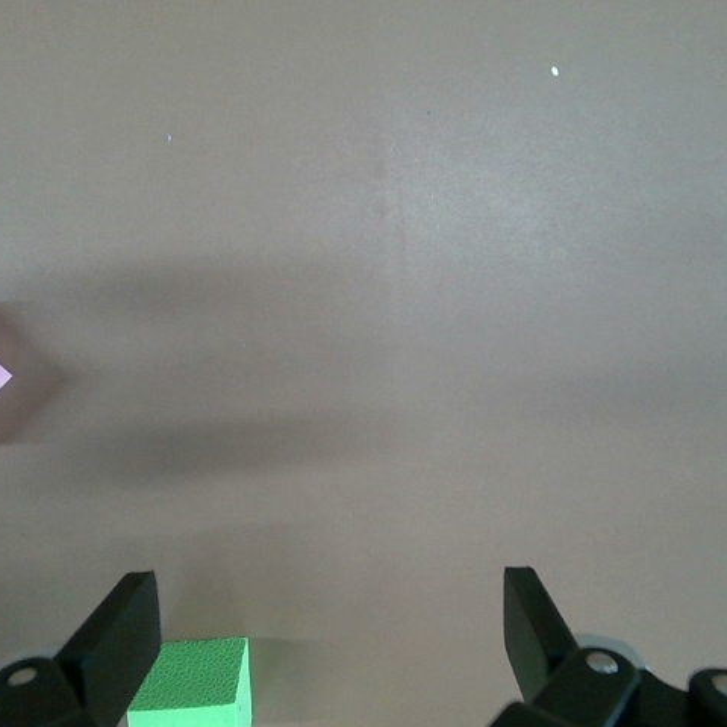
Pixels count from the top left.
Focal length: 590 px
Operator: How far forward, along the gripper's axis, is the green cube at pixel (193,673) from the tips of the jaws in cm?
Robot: 17.3 centimetres
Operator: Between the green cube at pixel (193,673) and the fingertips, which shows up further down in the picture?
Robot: The green cube at pixel (193,673)
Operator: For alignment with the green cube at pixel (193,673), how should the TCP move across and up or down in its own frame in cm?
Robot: Left by 9.5 centimetres, then down by 14.7 centimetres
